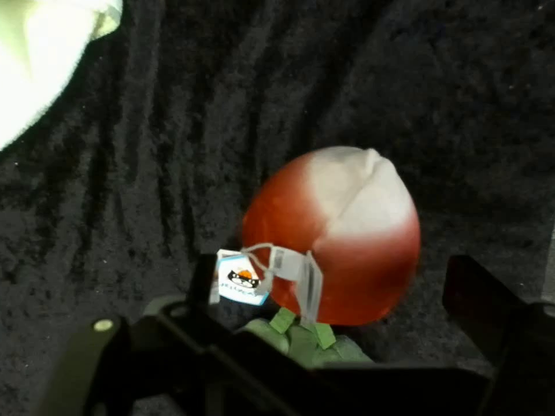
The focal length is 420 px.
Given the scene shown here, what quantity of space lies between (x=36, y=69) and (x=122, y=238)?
10.0 cm

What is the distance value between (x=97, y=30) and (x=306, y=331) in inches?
7.78

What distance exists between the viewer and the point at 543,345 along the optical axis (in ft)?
0.318

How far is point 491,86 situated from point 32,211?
255 mm

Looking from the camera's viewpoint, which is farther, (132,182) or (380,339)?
(380,339)

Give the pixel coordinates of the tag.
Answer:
[241, 282]

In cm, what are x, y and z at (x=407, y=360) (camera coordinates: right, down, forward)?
(8.2, 9.7, 27.3)

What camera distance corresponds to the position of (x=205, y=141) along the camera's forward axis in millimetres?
224

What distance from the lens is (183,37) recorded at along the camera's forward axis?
20.6 centimetres

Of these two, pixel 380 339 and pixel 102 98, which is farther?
pixel 380 339

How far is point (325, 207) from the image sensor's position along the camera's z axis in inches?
6.54

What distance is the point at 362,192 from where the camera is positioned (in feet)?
0.545

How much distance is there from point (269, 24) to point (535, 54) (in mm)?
127

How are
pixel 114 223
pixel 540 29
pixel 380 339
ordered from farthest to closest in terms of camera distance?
pixel 380 339, pixel 114 223, pixel 540 29

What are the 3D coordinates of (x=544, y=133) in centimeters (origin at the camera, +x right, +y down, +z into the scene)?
(13.4, -3.7, 22.2)

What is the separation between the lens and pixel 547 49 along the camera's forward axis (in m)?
0.209

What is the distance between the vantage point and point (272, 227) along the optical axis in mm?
173

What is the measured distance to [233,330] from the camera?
270 mm
